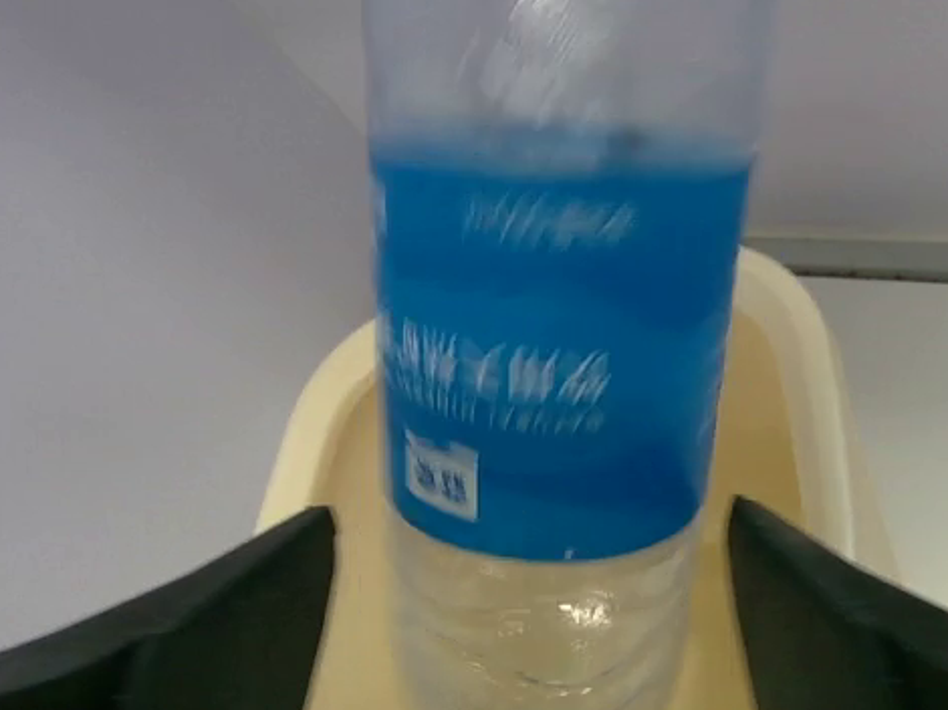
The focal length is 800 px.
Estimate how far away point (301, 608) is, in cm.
12.8
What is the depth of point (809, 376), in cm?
21.0
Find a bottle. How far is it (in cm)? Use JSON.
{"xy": [561, 263], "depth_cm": 12.1}
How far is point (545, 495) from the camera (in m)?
0.139
